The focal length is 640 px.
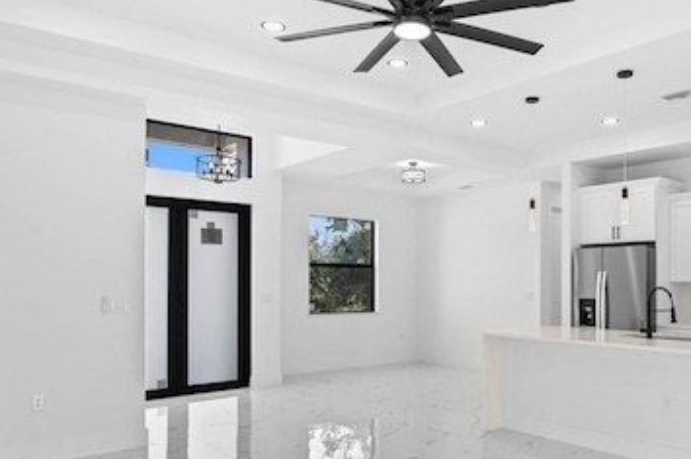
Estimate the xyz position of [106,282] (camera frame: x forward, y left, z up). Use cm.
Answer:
(502, 177, -41)

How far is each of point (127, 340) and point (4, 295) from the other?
0.87 meters

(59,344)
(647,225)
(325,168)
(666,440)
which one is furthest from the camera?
(325,168)

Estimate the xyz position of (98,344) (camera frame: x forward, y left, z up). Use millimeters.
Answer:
(4945, 1822, -875)

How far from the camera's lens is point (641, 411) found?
4.25 m

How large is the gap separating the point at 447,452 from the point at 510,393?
96 centimetres

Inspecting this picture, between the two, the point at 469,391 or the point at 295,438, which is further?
the point at 469,391

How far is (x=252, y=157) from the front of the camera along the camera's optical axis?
320 inches

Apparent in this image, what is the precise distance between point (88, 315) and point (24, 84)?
5.39 ft

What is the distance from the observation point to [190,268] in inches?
301

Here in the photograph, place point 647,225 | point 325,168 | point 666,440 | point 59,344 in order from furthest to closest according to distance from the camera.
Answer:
point 325,168 → point 647,225 → point 59,344 → point 666,440

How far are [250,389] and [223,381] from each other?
377 millimetres

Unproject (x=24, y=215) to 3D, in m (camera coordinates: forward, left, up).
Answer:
(4.77, 2.21, 0.07)

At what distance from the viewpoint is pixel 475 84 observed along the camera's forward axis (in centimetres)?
519

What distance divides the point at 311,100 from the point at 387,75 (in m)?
0.65

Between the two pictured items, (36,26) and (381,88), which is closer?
(36,26)

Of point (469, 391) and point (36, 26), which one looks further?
point (469, 391)

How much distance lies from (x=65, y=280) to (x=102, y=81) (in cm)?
144

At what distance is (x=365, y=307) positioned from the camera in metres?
9.47

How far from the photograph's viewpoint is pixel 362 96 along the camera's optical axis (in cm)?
547

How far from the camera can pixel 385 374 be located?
28.2 feet

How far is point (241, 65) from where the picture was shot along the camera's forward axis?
486 cm

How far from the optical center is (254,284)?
793 cm
